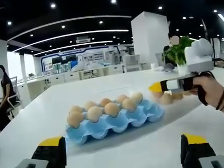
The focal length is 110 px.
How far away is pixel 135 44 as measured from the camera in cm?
415.0

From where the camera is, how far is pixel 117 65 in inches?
119.10

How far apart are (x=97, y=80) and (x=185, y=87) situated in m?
0.869

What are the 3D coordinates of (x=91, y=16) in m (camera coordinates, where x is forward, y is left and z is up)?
(3.570, 0.867, 2.633)

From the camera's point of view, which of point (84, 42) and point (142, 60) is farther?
point (84, 42)

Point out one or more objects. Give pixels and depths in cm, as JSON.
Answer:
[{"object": "white table", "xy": [122, 167], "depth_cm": 14.0}]

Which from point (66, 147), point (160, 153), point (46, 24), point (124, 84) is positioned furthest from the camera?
point (46, 24)

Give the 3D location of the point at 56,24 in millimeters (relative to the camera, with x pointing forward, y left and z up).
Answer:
(3641, 2437, 2522)

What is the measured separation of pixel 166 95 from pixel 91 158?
1.030 feet

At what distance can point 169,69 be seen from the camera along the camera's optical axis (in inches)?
40.26

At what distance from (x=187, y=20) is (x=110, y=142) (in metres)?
5.575

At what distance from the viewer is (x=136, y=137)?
0.211 m

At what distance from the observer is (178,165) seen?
0.368 feet

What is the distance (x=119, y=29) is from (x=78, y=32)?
2.228 metres

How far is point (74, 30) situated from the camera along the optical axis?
4.726m

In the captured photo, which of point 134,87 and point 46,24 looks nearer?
point 134,87

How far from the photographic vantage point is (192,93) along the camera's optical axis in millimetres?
225

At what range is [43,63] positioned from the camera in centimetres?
556.3
